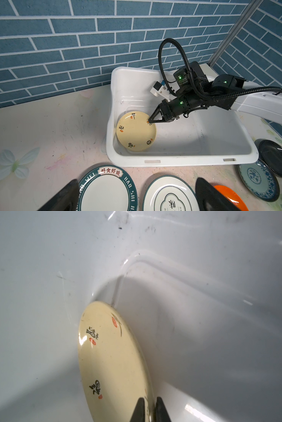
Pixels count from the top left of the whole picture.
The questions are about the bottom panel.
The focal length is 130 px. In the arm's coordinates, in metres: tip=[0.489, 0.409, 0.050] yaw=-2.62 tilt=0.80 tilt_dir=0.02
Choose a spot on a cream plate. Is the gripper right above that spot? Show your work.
Cream plate: pixel (112, 361)
Where the gripper would land: (162, 392)
Gap right in the image ≈ -0.058 m
Gap up in the image ≈ 0.014 m
Image right, in the arm's axes = (cos(yaw), sin(yaw)) = (cos(-2.62), sin(-2.62)) = (-0.867, -0.498)
Image up, in the arm's axes = (-sin(yaw), cos(yaw)) = (0.498, -0.867)
Move = gap right · image right + gap up · image up = -0.058 · (-0.867, -0.498) + 0.014 · (0.498, -0.867) = (0.057, 0.017) m
New position = tip + move = (0.489, 0.409) + (0.057, 0.017) = (0.546, 0.426) m
Distance to move = √(0.057² + 0.017²) = 0.059 m
Lined up (within 0.02 m)? 0.059 ≥ 0.02, so no
